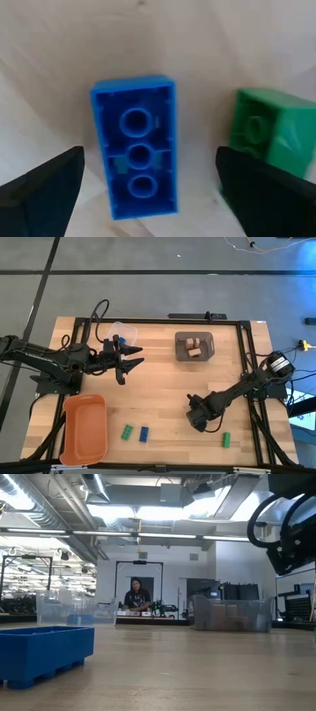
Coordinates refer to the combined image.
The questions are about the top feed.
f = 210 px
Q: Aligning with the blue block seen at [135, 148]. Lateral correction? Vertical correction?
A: Depth aside, aligning with the blue block seen at [135, 148] needs a move of 0.009 meters to the left and 0.008 meters up.
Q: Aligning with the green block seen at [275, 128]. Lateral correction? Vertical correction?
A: Depth aside, aligning with the green block seen at [275, 128] needs a move of 0.044 meters to the right and 0.024 meters up.
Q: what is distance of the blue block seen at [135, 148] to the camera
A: The distance between the camera and the blue block seen at [135, 148] comes out to 0.099 meters.
